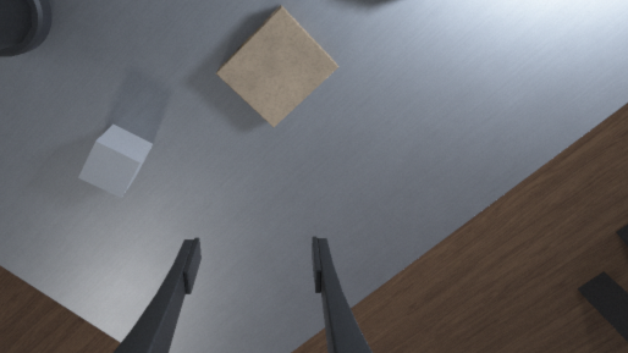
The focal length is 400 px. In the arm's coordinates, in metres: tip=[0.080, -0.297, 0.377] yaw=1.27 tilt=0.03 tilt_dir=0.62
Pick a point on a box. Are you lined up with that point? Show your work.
Box: at (276, 66)
Where the gripper would land: (266, 64)
Error right in the image ≈ 0.010 m
Error up in the image ≈ -0.002 m
Image right, in the arm's axes = (cos(yaw), sin(yaw)) = (cos(1.27), sin(1.27)) = (0.296, 0.955)
Image up, in the arm's axes = (-sin(yaw), cos(yaw)) = (-0.955, 0.296)
Move = error right * image right + error up * image up = 0.010 * (0.296, 0.955) + (-0.002) * (-0.955, 0.296) = (0.005, 0.009) m
New position = tip + move = (0.080, -0.297) + (0.005, 0.009) = (0.085, -0.288) m
Distance to move = sqrt(0.005^2 + 0.009^2) = 0.010 m
Lined up (within 0.02 m)? 0.010 < 0.02, so yes
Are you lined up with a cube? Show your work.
Cube: at (115, 160)
Where the gripper would land: (266, 64)
Error right in the image ≈ -0.156 m
Error up in the image ≈ -0.092 m
Image right, in the arm's axes = (cos(yaw), sin(yaw)) = (cos(1.27), sin(1.27)) = (0.296, 0.955)
Image up, in the arm's axes = (-sin(yaw), cos(yaw)) = (-0.955, 0.296)
Move = error right * image right + error up * image up = -0.156 * (0.296, 0.955) + (-0.092) * (-0.955, 0.296) = (0.042, -0.176) m
New position = tip + move = (0.080, -0.297) + (0.042, -0.176) = (0.122, -0.473) m
Distance to move = sqrt(0.042^2 + (-0.176)^2) = 0.181 m
Lined up (within 0.02 m)? 0.181 >= 0.02, so no
